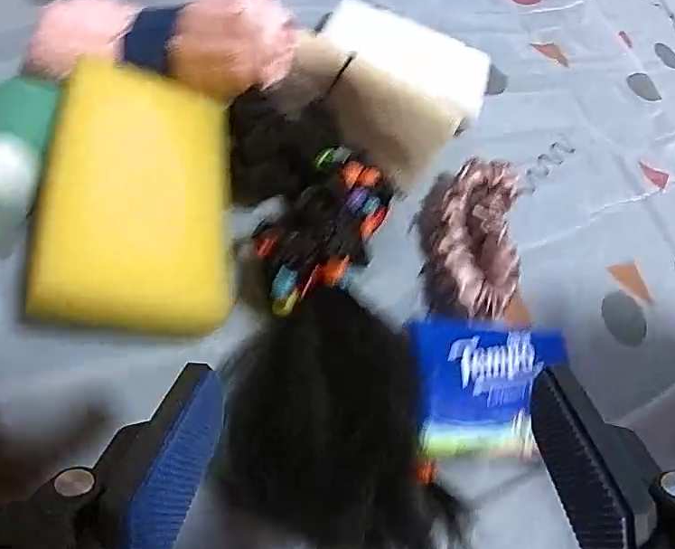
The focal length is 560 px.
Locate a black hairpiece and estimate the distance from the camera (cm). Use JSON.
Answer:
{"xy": [332, 431], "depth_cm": 16.6}

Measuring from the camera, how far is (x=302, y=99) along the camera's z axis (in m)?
0.236

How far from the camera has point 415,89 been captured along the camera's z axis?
244mm

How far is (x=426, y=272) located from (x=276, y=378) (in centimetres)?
9.4

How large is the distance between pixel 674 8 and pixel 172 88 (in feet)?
1.701

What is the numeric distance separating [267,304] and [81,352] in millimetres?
76

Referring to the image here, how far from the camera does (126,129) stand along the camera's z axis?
0.189m

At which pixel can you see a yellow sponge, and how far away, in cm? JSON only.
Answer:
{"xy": [128, 214], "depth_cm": 17.7}

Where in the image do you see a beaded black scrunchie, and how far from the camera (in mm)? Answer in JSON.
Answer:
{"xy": [323, 230], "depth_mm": 206}

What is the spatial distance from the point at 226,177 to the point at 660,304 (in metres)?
0.238

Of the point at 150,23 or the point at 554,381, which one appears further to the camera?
the point at 150,23

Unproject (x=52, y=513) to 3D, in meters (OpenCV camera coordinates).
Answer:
(-0.043, 0.036, 0.070)

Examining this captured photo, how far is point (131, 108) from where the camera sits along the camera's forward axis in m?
0.193

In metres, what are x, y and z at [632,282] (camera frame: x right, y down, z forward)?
(0.160, 0.007, 0.274)

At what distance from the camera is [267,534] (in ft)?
0.586

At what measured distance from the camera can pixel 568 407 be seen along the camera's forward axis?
94mm

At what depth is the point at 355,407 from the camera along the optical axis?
172mm

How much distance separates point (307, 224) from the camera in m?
0.208

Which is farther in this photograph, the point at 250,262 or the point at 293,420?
the point at 250,262

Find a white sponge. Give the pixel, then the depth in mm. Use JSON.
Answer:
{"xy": [400, 83], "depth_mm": 242}

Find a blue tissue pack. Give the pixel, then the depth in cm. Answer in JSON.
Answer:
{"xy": [482, 377], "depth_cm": 19.6}

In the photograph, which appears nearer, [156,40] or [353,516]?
[353,516]

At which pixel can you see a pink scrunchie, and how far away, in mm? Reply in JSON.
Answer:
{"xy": [473, 236], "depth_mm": 252}
